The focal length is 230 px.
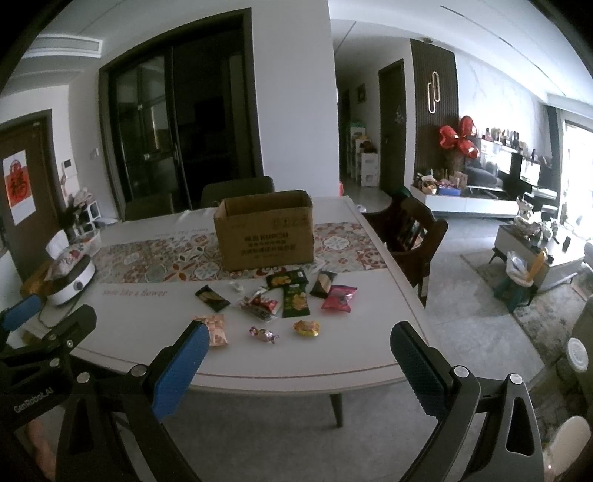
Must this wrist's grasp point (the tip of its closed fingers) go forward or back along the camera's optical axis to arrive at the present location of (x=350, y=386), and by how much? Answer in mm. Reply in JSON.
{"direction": "forward", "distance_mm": 161}

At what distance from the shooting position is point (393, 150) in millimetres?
2901

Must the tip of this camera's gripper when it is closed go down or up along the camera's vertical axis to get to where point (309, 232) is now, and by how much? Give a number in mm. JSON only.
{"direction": "up", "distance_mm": 89}

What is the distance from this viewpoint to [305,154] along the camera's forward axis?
1.606 metres

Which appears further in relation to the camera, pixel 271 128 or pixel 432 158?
pixel 432 158

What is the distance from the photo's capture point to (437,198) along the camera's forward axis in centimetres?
214.4

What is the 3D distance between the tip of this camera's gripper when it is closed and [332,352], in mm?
255

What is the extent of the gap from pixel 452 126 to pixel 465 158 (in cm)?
42.3

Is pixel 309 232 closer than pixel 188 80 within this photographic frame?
Yes

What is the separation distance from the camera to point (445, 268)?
1.611m

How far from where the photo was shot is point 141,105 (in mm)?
1325

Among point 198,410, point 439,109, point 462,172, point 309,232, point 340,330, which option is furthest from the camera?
point 462,172

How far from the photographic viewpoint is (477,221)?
2376mm

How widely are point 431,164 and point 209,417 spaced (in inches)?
123.77

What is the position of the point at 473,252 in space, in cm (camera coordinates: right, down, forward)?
(170.0, -3.3, 177.8)

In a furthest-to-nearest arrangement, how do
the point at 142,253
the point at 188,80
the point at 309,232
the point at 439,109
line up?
1. the point at 439,109
2. the point at 188,80
3. the point at 142,253
4. the point at 309,232

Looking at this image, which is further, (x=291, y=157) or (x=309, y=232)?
(x=291, y=157)

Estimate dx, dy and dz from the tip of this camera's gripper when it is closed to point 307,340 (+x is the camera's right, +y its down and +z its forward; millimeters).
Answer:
(11, 109, 243)

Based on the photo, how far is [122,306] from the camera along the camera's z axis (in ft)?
1.483

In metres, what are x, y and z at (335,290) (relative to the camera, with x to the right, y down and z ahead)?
(0.072, 0.072, 0.460)

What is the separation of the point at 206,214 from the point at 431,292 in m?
1.481

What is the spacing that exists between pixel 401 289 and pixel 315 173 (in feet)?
4.658

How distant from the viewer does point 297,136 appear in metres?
1.531

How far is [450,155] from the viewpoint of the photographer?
7.053 feet

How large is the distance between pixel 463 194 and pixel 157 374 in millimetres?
3042

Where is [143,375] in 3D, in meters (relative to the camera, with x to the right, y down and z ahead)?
(-0.059, 0.045, 0.062)

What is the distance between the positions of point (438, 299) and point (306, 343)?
1.348m
